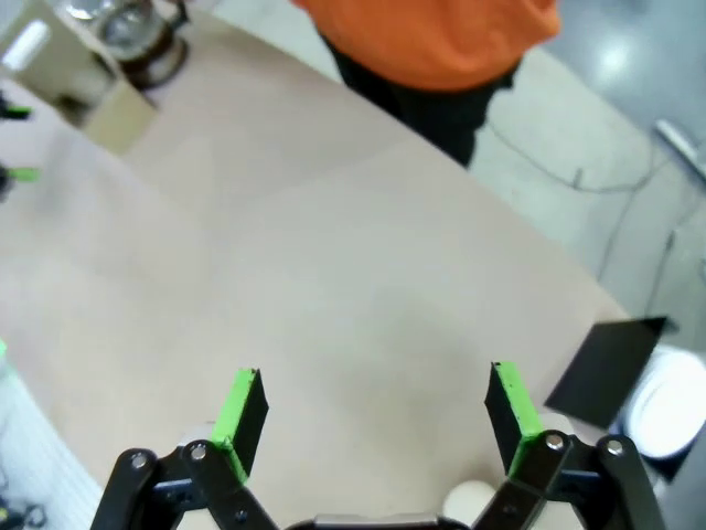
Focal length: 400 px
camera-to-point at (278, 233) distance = 43.3 centimetres
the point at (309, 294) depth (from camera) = 42.3 centimetres
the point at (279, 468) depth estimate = 40.1 centimetres
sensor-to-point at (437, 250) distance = 42.0 centimetres
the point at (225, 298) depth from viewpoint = 42.8 centimetres
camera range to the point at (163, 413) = 41.6 centimetres
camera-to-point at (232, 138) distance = 45.1 centimetres
